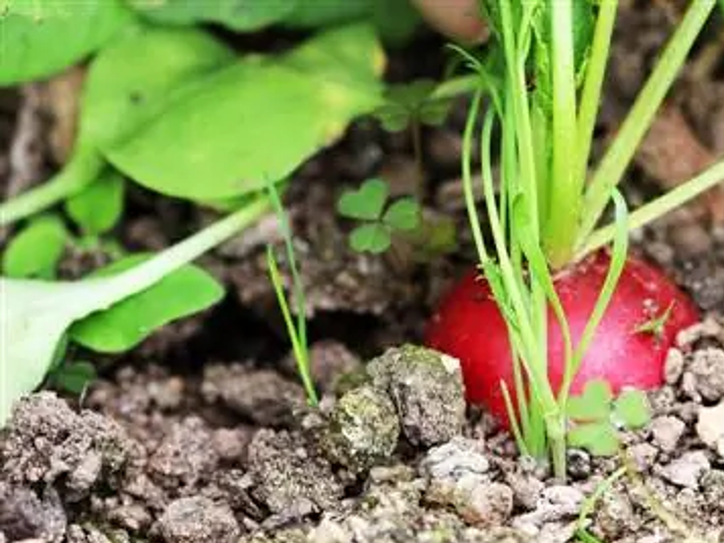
What size is the radish along its longest edge (cm)? Answer in a sentence.
Answer: In real life, the radish is about 3.2 cm long.
How wide should I open the fingers to get around the broad green leaf located at 145,308 (cm)? Answer in a sentence.
Answer: The broad green leaf located at 145,308 is roughly 0.9 cm across.
Report the depth value at the radish. (in cm) Answer in a sentence.
Answer: The estimated depth of the radish from the camera is 29.0 cm.
